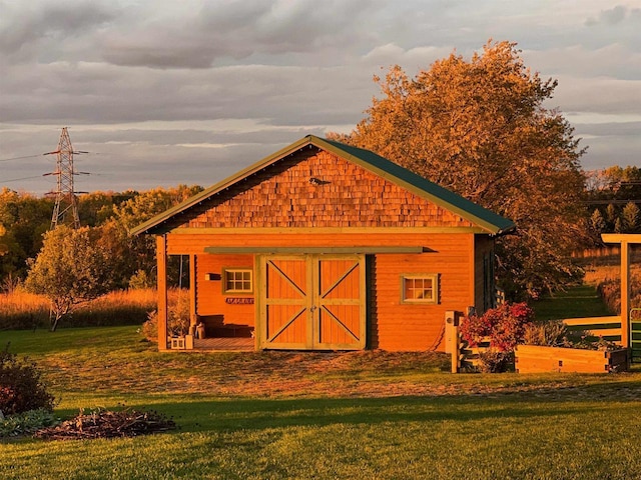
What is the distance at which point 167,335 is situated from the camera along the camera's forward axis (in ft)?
87.1

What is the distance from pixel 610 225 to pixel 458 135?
4362cm

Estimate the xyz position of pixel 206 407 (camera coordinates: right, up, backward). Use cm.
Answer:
(-189, -279, -1495)

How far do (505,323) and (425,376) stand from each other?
7.96 ft

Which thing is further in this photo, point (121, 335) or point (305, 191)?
point (121, 335)

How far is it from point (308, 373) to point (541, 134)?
23.7m

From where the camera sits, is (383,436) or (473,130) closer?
(383,436)

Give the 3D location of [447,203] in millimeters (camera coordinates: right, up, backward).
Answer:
(3344, 965, -23703)

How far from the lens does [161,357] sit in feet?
81.3

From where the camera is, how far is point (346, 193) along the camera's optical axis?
24.6 m

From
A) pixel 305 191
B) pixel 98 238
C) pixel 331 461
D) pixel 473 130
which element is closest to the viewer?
pixel 331 461

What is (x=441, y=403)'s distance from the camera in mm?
14891

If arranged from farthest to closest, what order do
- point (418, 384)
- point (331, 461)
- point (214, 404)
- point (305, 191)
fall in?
point (305, 191) → point (418, 384) → point (214, 404) → point (331, 461)

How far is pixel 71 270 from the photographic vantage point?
3453 centimetres

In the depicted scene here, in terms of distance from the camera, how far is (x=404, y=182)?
23.8 metres

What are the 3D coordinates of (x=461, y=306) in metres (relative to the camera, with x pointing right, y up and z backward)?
(3.82, -1.81, -24.41)

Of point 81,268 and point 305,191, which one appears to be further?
point 81,268

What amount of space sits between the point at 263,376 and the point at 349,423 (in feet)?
27.9

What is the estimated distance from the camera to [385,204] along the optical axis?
80.2ft

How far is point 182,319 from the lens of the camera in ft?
96.3

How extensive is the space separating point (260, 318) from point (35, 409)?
1153 centimetres

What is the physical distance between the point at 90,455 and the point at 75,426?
1.55 m

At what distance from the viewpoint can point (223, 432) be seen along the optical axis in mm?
12164
